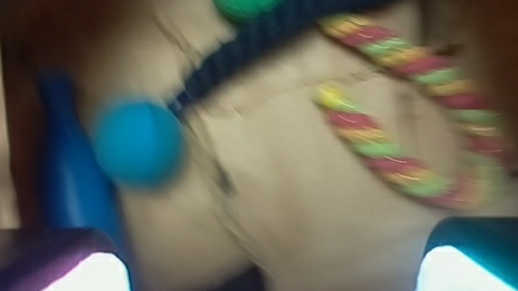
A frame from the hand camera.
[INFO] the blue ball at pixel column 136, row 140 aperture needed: 3.8 cm
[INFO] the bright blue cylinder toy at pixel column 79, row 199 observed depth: 16.1 cm
